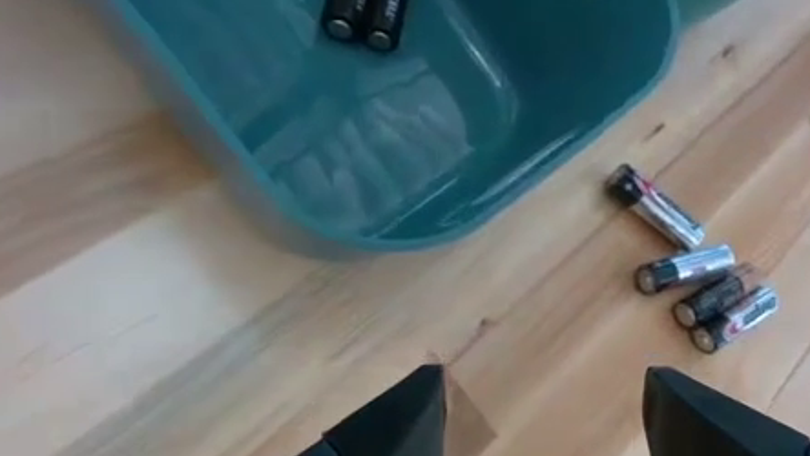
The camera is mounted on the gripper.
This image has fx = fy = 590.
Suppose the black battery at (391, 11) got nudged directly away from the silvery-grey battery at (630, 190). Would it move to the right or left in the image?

left

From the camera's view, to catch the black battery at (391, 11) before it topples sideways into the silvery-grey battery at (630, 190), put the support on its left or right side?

right

